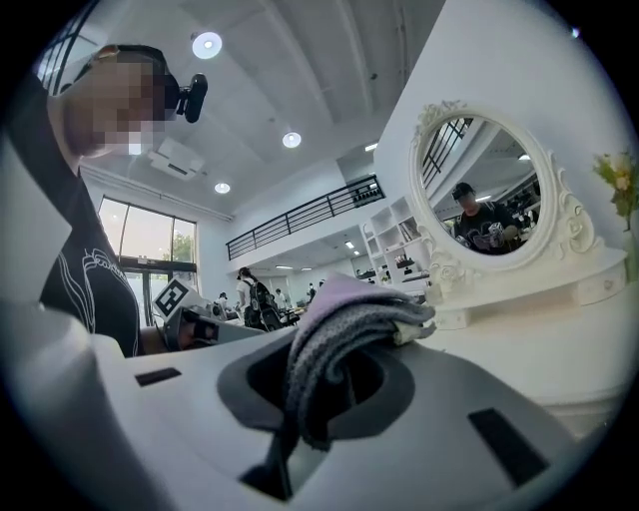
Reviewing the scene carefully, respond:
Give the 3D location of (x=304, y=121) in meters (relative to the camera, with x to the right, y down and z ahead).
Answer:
(-0.393, -3.680, 3.429)

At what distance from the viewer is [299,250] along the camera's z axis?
15.213ft

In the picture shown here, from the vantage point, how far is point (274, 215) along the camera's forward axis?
488.6 cm

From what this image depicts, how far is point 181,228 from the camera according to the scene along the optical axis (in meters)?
4.058

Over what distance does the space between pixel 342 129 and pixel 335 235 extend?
333.8 centimetres

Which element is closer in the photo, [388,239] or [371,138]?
[388,239]

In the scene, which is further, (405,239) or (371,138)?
(371,138)

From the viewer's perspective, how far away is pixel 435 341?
374mm

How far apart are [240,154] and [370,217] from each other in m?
4.212

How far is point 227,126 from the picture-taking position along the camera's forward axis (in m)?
2.878

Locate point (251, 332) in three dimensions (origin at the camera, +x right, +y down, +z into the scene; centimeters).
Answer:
(-9.0, 10.8, 17.9)

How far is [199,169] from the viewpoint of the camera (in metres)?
3.533

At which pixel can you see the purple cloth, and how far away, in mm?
[349, 320], 72 mm

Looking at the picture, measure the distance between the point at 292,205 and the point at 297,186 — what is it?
2.328 feet

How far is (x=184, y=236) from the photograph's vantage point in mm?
4120

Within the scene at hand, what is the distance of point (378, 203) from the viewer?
12.427 feet

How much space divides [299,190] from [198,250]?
3.928m

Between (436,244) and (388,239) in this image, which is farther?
(388,239)
